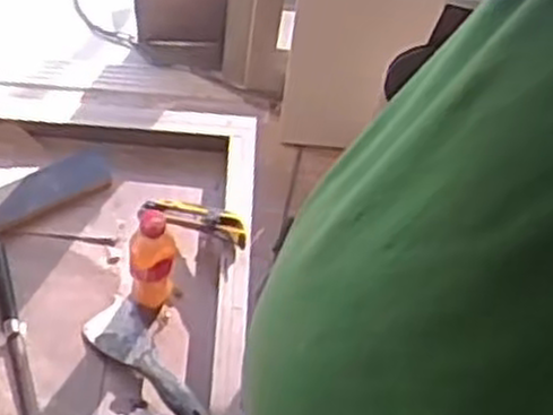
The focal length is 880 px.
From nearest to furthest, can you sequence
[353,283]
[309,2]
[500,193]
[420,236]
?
[500,193] → [420,236] → [353,283] → [309,2]

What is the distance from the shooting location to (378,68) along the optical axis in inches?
65.60

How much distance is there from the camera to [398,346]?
1.037ft

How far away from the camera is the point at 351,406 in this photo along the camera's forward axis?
342mm

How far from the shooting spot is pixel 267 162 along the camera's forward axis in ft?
5.403

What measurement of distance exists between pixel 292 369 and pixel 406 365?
7.9 cm

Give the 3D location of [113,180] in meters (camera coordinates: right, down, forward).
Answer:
(-0.228, -0.038, 1.219)

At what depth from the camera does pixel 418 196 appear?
1.017 ft

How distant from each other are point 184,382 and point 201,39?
0.966 meters

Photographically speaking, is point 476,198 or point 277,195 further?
point 277,195

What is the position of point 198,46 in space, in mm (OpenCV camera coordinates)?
(-166, -342, 1850)

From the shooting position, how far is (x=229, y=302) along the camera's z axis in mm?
1094

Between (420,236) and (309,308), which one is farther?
(309,308)

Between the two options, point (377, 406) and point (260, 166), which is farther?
point (260, 166)

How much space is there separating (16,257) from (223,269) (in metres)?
0.272

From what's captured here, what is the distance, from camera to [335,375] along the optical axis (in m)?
0.350

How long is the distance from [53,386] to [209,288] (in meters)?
0.233

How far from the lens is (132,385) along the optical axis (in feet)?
3.492

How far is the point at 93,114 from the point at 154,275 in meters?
0.289

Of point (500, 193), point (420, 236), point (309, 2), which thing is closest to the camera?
point (500, 193)

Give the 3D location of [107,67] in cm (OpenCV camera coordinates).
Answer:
(-33.7, -27.9, 172.2)

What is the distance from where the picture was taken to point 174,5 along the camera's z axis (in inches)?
67.08

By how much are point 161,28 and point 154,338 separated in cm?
88.6
